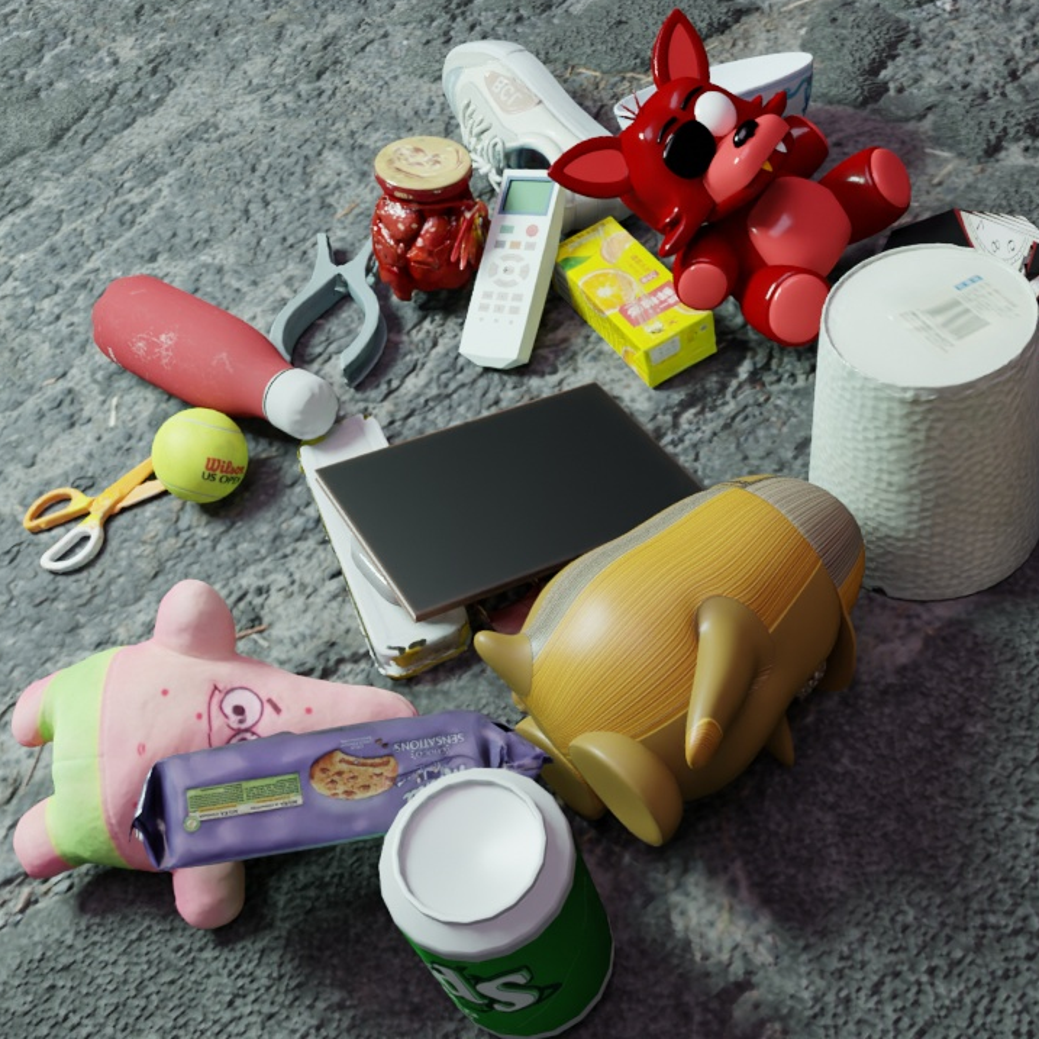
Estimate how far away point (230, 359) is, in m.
0.922
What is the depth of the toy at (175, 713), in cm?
75.1
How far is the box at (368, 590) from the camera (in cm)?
85.9
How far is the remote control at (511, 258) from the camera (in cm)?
94.8
